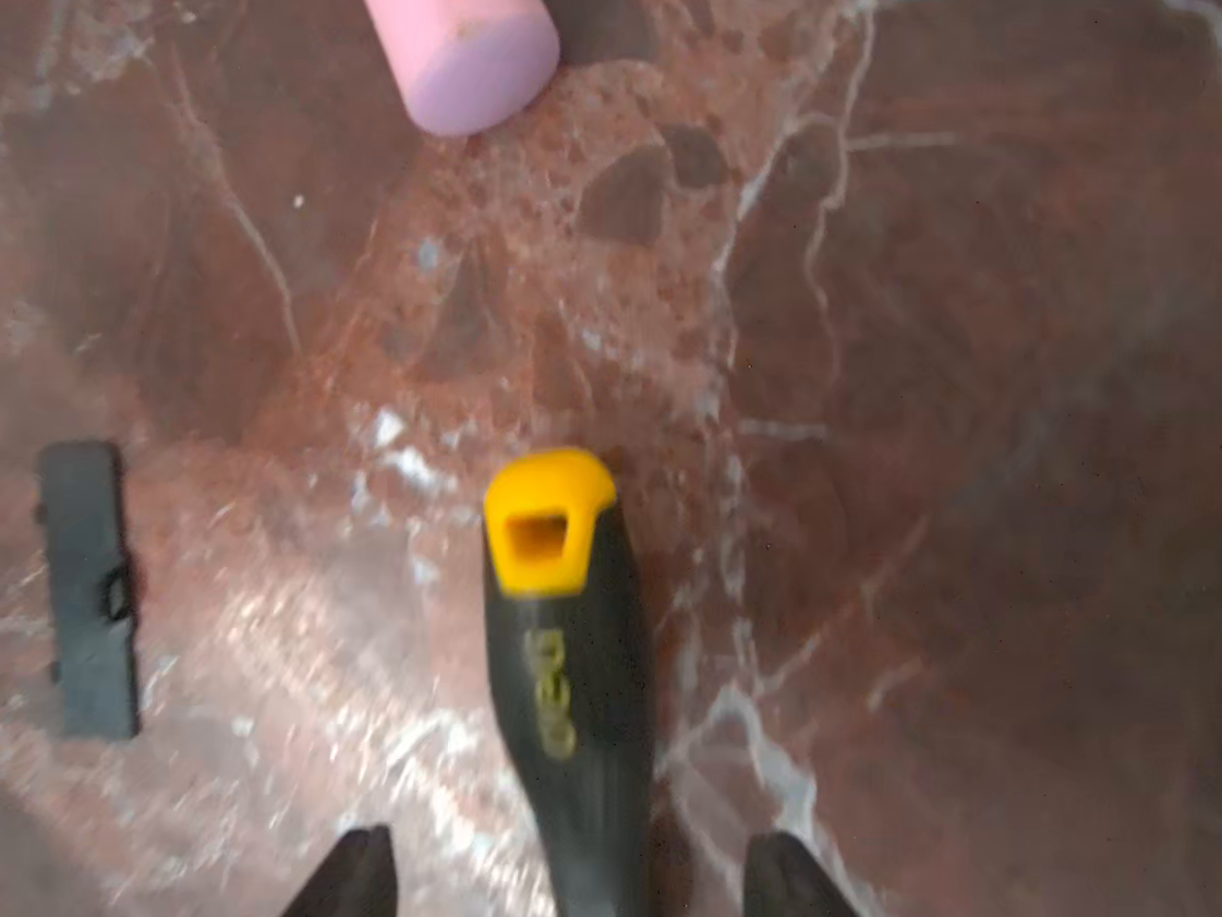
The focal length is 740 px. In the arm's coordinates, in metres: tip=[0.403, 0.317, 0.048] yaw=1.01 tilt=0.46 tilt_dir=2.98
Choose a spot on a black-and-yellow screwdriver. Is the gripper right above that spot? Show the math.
Black-and-yellow screwdriver: at (566, 666)
Going straight down, the gripper lands at: (586, 802)
Error right in the image ≈ -0.003 m
Error up in the image ≈ 0.019 m
Image right, in the arm's axes = (cos(yaw), sin(yaw)) = (cos(1.01), sin(1.01)) = (0.532, 0.847)
Image up, in the arm's axes = (-sin(yaw), cos(yaw)) = (-0.847, 0.532)
Move = error right · image right + error up · image up = -0.003 · (0.532, 0.847) + 0.019 · (-0.847, 0.532) = (-0.018, 0.008) m
Target = tip + move = (0.403, 0.317) + (-0.018, 0.008) = (0.385, 0.325) m
Distance to move = √((-0.018)² + 0.008²) = 0.01970 m
Lined up (within 0.02 m)? 0.01970 < 0.02, so yes
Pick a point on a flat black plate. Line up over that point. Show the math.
Flat black plate: at (87, 593)
Going straight down, the gripper lands at: (586, 802)
Error right in the image ≈ -0.107 m
Error up in the image ≈ 0.018 m
Image right, in the arm's axes = (cos(yaw), sin(yaw)) = (cos(1.01), sin(1.01)) = (0.532, 0.847)
Image up, in the arm's axes = (-sin(yaw), cos(yaw)) = (-0.847, 0.532)
Move = error right · image right + error up · image up = -0.107 · (0.532, 0.847) + 0.018 · (-0.847, 0.532) = (-0.072, -0.081) m
Target = tip + move = (0.403, 0.317) + (-0.072, -0.081) = (0.331, 0.236) m
Distance to move = √((-0.072)² + (-0.081)²) = 0.108 m
Already lined up (within 0.02 m)? 0.108 ≥ 0.02, so no
